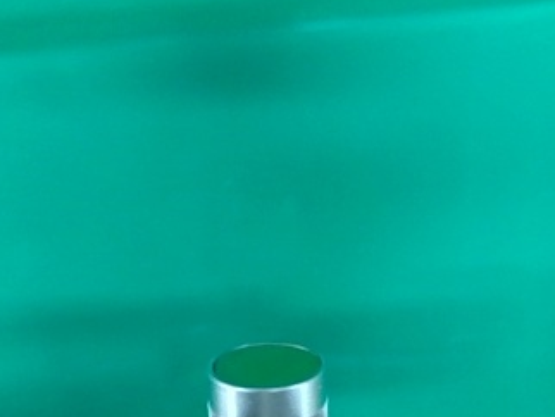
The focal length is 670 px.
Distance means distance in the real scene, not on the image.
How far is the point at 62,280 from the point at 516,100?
0.484 ft

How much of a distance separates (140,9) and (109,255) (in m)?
0.075

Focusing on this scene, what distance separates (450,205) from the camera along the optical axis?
0.207 m

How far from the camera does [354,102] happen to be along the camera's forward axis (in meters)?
0.193

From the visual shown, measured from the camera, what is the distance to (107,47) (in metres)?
0.184

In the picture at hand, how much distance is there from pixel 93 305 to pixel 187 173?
0.054m

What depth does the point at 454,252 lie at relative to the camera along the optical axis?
0.696 ft

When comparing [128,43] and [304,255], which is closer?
[128,43]

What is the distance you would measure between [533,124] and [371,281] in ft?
0.227

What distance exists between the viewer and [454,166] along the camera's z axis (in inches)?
7.94

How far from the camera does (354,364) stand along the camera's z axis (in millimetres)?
225

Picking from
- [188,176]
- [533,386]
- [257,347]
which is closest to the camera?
[257,347]

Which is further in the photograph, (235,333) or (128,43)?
(235,333)

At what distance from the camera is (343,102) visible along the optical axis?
193 mm

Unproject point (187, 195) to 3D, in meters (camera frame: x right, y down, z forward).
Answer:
(-0.027, -0.004, 0.201)

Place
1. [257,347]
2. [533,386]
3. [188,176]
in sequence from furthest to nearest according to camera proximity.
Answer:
[533,386] > [188,176] > [257,347]

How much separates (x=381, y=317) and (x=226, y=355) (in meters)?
0.074

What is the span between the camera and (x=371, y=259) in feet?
0.695

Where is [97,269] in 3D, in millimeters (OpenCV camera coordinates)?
(-55, 19, 208)

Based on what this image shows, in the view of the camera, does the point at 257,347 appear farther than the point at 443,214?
No

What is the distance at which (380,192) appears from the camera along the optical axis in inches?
8.02

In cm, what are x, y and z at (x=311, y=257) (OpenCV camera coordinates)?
(1.1, 1.6, 21.1)

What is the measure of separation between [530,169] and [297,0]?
0.088 metres
